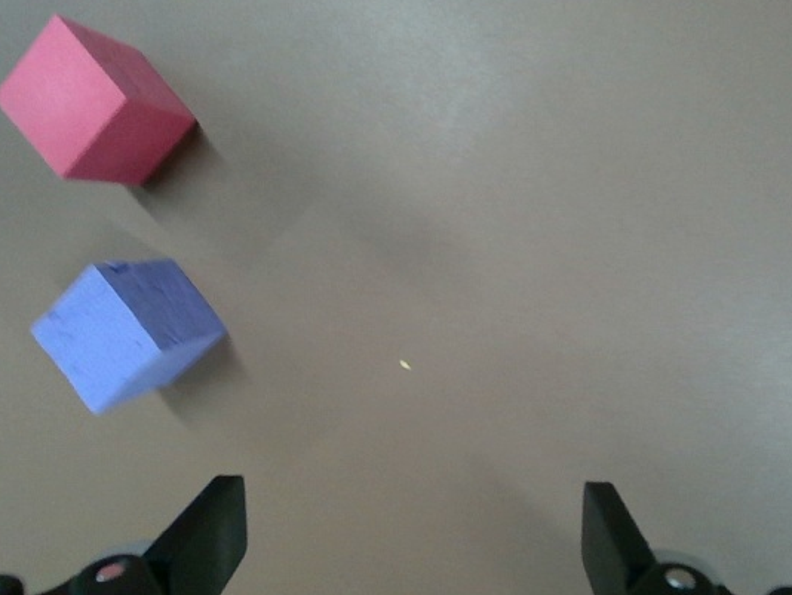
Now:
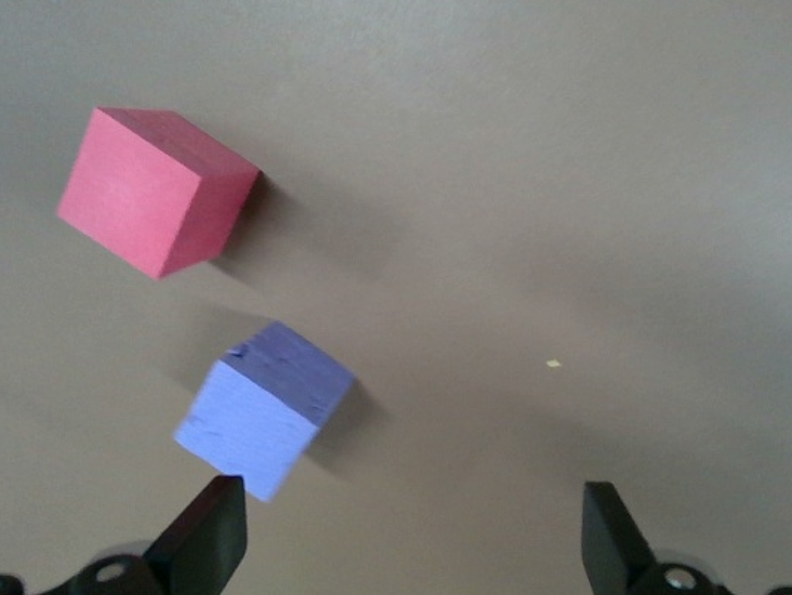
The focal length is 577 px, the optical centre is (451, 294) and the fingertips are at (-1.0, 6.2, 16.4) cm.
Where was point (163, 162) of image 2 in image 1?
[99, 77]
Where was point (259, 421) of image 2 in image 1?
[111, 333]
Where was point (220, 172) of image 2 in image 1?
[150, 103]
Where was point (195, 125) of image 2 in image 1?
[152, 66]
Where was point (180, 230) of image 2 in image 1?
[96, 139]
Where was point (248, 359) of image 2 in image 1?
[123, 276]
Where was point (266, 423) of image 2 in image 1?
[116, 336]
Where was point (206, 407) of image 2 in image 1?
[69, 307]
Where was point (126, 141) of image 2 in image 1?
[73, 50]
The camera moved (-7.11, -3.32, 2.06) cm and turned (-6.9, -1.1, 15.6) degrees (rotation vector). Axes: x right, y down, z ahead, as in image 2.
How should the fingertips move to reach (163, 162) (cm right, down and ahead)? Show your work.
Match in image 1: (99, 77)
Lens distortion: small
With the camera's turn undone = (99, 77) rotated by (6.9, 1.1, -15.6) degrees = (43, 105)
Shift in x = 43 - 163 = -120 px
Pixels from centre = 43 - 451 = -408 px
Depth = (focal length * move right - pixels from centre * move ahead) / shift = (577 * (-7.11) - (-408) * 2.06) / (-120) = (-4102.47 - (-840.48)) / (-120) = -3261.99 / (-120) = 27.2 cm
Right of the camera = (x - centre x) * depth / focal length = (163 - 451) * 27.2 / 577 = -13.6 cm
Down from the camera = (y - centre y) * depth / focal length = (162 - 294) * 27.2 / 577 = -6.2 cm
From the fingertips = (right, down, depth) - fingertips = (-13.6, -6.2, 27.2) - (-1.0, 6.2, 16.4) = (-12.6, -12.4, 10.8) cm
Between the fingers? no
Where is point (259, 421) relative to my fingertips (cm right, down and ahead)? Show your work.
Match in image 1: (111, 333)
Lens distortion: small
With the camera's turn undone = (111, 333) rotated by (6.9, 1.1, -15.6) degrees = (142, 351)
Shift in x = 142 - 259 = -117 px
Pixels from centre = 142 - 451 = -309 px
Depth = (focal length * move right - pixels from centre * move ahead) / shift = (577 * (-7.11) - (-309) * 2.06) / (-117) = (-4102.47 - (-636.54)) / (-117) = -3465.93 / (-117) = 29.6 cm
Right of the camera = (x - centre x) * depth / focal length = (259 - 451) * 29.6 / 577 = -9.8 cm
Down from the camera = (y - centre y) * depth / focal length = (421 - 294) * 29.6 / 577 = 6.5 cm
From the fingertips = (right, down, depth) - fingertips = (-9.8, 6.5, 29.6) - (-1.0, 6.2, 16.4) = (-8.8, 0.3, 13.2) cm
Between the fingers? no
